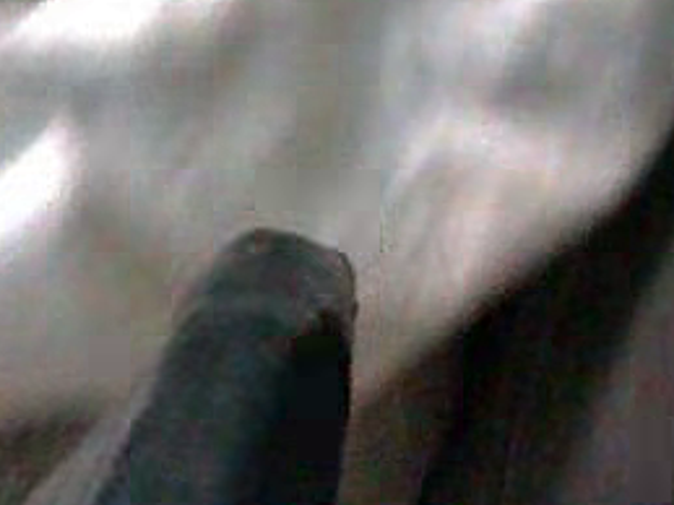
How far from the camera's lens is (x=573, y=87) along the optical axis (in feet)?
0.436

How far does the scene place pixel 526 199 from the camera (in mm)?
143

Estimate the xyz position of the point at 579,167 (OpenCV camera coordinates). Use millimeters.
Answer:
(33, -11, 140)

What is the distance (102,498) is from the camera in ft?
0.207

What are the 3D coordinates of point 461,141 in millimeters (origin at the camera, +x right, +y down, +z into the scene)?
(17, -15, 140)

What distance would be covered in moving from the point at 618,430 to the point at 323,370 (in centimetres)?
9.2

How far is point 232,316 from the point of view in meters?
0.075

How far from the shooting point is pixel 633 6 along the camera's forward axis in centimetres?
12.4

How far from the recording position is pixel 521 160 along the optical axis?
0.461 feet

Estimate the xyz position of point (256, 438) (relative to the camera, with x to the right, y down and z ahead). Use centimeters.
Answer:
(-0.5, 1.1, 6.6)

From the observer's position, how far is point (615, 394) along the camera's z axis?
159 mm

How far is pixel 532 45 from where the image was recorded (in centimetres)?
13.0

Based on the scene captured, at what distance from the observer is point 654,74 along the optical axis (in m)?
0.131
